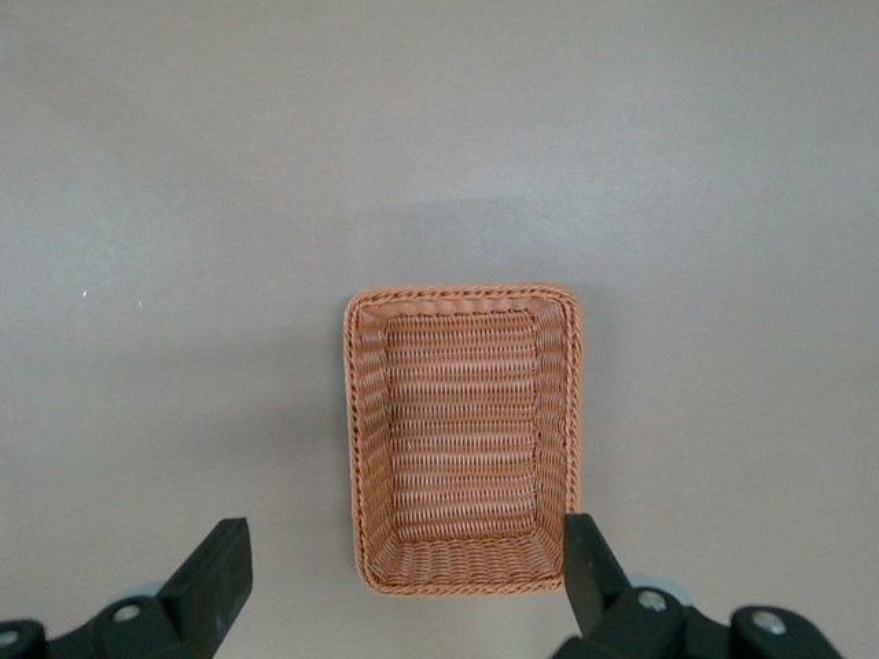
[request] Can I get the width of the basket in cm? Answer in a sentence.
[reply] The true width of the basket is 24.0 centimeters.
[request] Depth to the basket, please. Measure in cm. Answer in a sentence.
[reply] Along the camera's viewing axis, the basket is 60.0 centimeters out.
